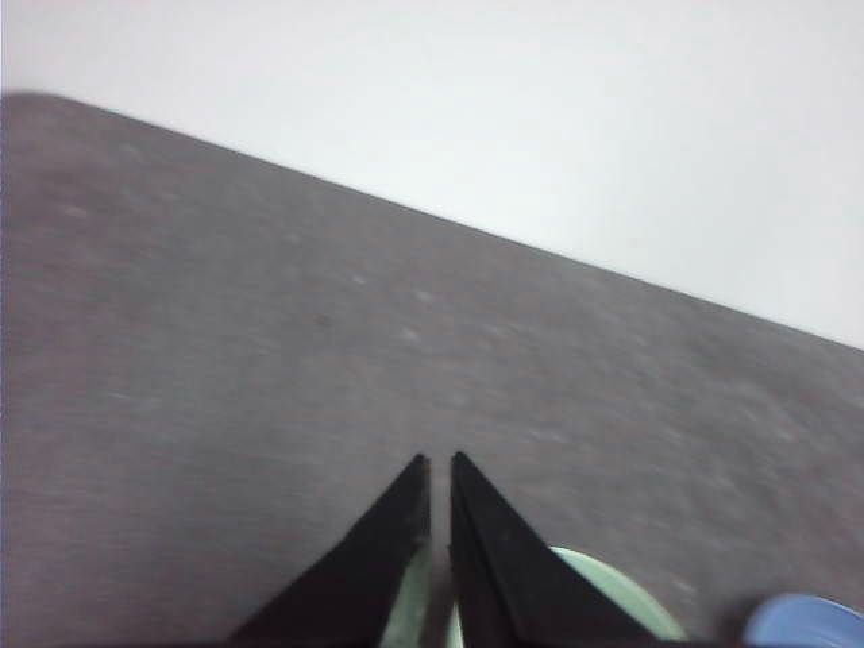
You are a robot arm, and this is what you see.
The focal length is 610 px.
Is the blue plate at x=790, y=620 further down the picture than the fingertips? yes
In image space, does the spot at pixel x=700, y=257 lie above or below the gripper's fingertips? above
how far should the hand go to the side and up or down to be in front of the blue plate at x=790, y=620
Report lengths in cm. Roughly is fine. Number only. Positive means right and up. (23, -26)
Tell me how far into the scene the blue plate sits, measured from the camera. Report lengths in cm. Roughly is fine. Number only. 41
